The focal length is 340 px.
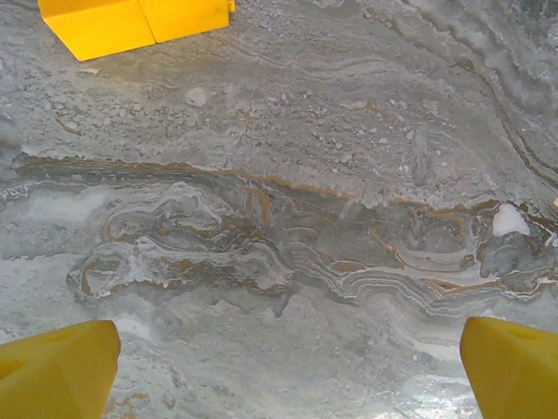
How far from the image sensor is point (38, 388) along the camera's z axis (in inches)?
2.59

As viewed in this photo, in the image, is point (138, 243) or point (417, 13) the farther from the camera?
point (417, 13)

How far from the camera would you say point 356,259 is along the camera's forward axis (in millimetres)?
174

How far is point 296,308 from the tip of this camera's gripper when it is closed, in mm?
76

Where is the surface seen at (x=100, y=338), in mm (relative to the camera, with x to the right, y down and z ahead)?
(-46, 32, 86)

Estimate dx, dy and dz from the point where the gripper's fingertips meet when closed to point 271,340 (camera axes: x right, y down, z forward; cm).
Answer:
(-0.7, 2.8, 7.2)

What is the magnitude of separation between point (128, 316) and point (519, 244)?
205 mm

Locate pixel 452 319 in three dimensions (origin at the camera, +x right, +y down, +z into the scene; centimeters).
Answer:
(8.7, 5.7, 17.6)

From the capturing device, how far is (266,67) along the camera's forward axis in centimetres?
17.9

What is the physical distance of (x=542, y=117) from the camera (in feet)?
0.637

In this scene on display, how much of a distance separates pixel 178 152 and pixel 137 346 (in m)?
0.094

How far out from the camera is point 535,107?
0.194 meters

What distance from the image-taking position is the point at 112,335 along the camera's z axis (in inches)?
3.58

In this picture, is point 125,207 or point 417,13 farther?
point 417,13

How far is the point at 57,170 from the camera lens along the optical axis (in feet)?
0.533

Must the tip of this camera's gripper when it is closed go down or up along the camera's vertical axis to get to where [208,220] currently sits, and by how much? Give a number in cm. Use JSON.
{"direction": "up", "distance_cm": 3.0}

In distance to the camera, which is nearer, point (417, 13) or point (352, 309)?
point (352, 309)

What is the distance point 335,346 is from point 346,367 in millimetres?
11

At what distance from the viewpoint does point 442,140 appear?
7.31 inches

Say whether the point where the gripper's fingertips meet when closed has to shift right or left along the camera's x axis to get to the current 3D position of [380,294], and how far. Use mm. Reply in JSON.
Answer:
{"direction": "right", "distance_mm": 48}

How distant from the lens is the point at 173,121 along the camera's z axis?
0.171 meters

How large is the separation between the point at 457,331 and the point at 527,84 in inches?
5.75

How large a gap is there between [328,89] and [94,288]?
0.152m

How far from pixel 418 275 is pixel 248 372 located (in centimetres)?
9.7

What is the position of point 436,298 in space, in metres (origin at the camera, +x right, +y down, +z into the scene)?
(0.079, 0.046, 0.176)
